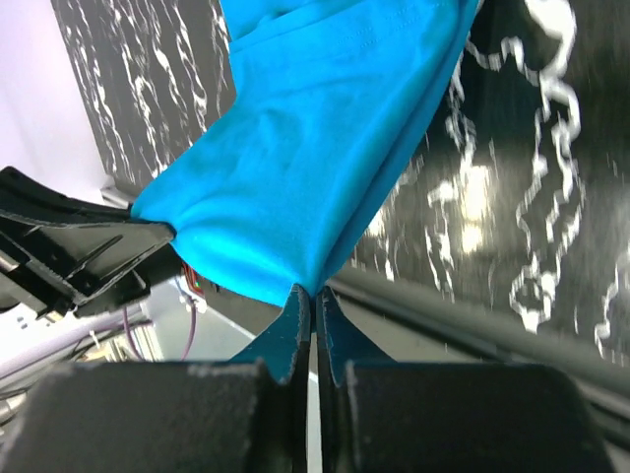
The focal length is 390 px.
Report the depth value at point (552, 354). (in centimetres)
23.8
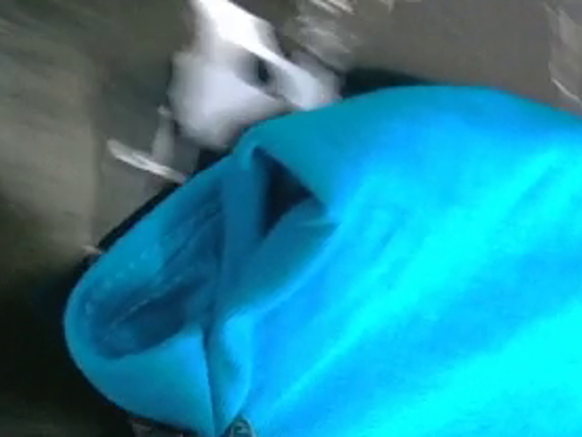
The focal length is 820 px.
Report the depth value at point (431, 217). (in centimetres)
15.7
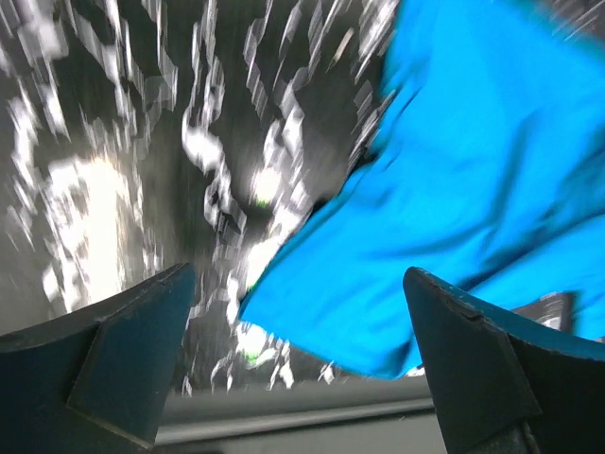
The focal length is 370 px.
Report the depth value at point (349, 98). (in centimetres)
26.0
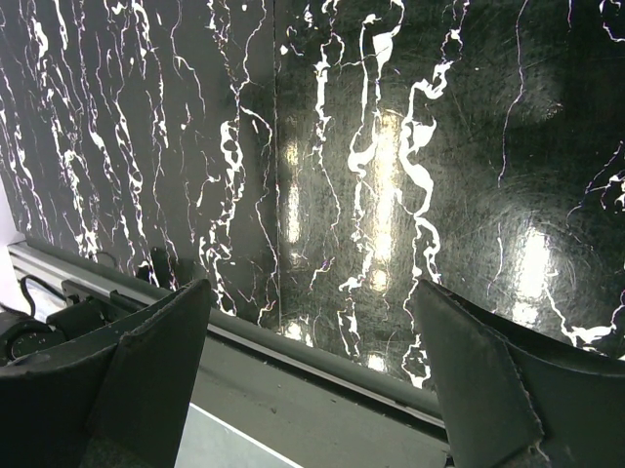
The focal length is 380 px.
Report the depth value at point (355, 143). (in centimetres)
27.7
